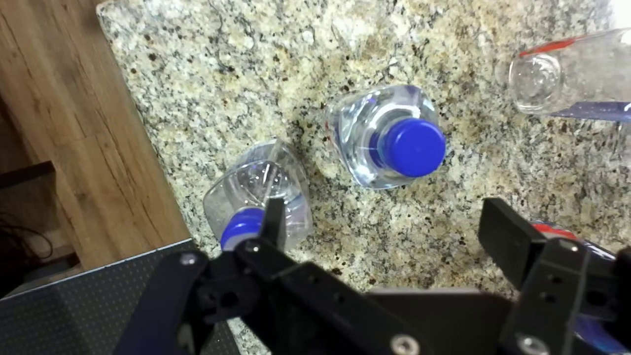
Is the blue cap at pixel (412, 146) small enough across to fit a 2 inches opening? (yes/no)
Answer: Yes
